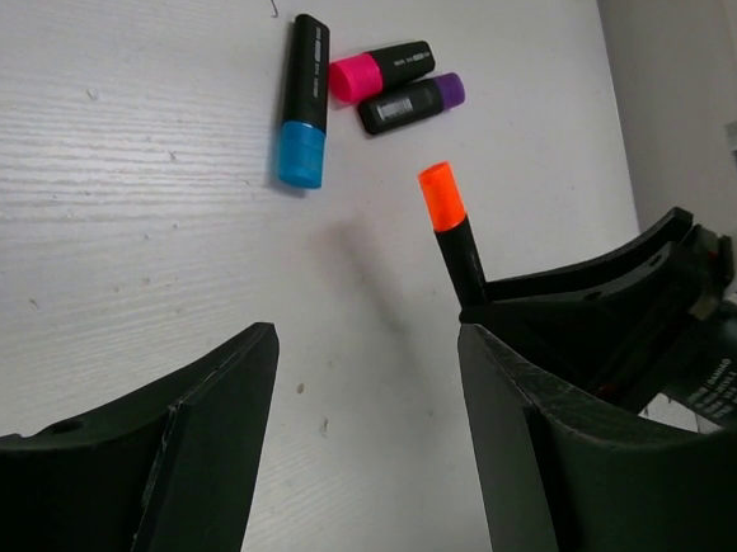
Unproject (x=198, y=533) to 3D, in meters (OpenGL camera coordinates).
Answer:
(-0.030, -0.046, -0.089)

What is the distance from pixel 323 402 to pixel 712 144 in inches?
25.54

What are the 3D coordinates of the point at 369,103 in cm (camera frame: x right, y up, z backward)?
(0.1, 11.1, -32.1)

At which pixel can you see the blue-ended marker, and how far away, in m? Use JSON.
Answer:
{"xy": [303, 100], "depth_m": 0.280}

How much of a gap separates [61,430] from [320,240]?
22.7 centimetres

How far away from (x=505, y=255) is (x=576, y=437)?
0.38 meters

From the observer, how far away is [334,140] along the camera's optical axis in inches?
12.26

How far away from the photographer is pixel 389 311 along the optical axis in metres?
0.33

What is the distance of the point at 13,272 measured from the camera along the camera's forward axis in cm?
19.4

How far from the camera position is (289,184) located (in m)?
0.28

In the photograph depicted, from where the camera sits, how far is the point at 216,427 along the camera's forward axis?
0.320 ft

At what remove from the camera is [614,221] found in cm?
60.2

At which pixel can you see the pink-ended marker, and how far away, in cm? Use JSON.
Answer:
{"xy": [380, 69], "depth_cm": 32.3}

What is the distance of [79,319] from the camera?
20.7 cm

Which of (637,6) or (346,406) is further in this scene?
(637,6)

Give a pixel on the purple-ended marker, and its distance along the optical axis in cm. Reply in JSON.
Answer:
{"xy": [412, 102], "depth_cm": 34.3}

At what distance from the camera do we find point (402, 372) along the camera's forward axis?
1.071 ft

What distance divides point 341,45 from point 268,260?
0.514 ft

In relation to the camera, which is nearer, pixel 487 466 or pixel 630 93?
pixel 487 466

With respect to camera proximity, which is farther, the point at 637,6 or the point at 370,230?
the point at 637,6

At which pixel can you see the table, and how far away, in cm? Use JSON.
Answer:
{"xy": [103, 157], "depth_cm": 22.1}
